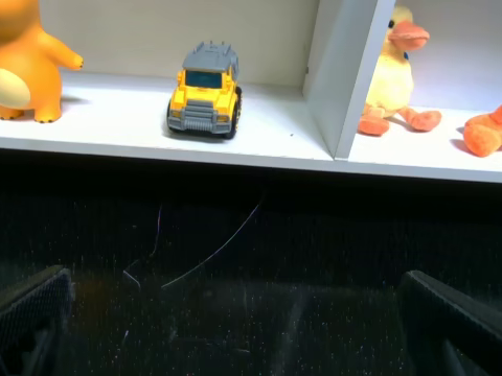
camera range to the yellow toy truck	28.7cm
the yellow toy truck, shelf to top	6.9cm
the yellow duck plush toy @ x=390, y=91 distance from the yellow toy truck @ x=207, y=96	18.5cm
